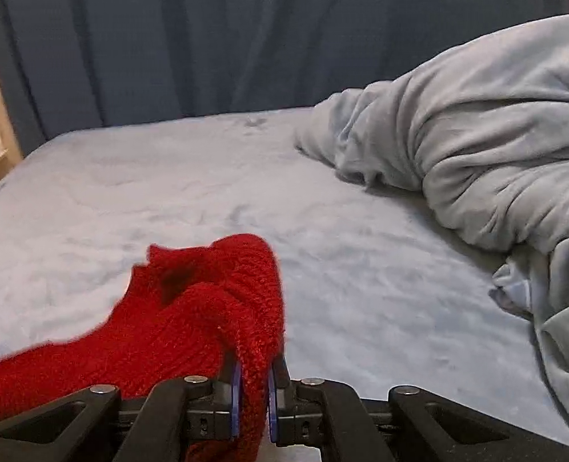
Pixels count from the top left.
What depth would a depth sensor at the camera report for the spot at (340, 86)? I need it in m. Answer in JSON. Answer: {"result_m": 1.32}
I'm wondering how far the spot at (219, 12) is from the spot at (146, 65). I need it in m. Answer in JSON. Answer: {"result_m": 0.29}
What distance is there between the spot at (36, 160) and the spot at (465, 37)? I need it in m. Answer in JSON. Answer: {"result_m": 1.44}
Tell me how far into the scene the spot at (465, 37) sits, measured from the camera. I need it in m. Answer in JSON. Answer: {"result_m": 1.25}
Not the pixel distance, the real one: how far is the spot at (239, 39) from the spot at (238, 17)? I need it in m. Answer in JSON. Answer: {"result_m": 0.07}
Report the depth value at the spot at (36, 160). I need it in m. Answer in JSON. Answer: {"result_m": 1.12}
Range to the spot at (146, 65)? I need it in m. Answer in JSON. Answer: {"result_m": 1.25}
